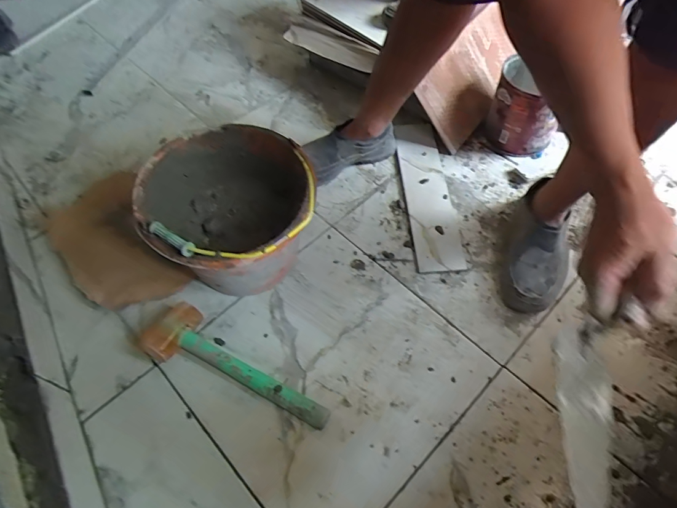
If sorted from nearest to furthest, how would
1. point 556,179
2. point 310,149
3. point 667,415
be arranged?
point 667,415, point 556,179, point 310,149

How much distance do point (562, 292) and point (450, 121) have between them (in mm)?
433

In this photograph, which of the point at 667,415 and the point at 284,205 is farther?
the point at 284,205

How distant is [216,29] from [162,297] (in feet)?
2.913

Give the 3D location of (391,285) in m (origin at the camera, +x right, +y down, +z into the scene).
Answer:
(0.097, 0.058, 0.770)

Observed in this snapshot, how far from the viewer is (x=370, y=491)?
595 mm

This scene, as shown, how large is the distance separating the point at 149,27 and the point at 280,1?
16.57 inches

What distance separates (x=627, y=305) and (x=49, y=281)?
976mm

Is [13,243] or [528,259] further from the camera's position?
[13,243]

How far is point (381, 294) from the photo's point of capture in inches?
29.97

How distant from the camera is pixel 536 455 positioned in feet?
1.996

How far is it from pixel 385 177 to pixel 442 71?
25.7cm

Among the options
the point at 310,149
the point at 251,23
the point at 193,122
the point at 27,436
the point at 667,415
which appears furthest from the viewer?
the point at 251,23

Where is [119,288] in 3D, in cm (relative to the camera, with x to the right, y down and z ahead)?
(-40.5, 6.4, 77.5)

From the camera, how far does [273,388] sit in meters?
0.646

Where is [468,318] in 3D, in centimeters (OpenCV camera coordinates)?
(22.6, 11.1, 72.5)

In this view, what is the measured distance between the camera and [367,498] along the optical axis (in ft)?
1.936

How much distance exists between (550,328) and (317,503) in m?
0.468

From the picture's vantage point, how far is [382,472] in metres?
0.607

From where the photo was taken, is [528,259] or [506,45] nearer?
[528,259]

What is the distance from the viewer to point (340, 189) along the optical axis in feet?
2.930

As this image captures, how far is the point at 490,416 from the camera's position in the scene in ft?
2.106

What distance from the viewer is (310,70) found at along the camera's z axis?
1.133 m
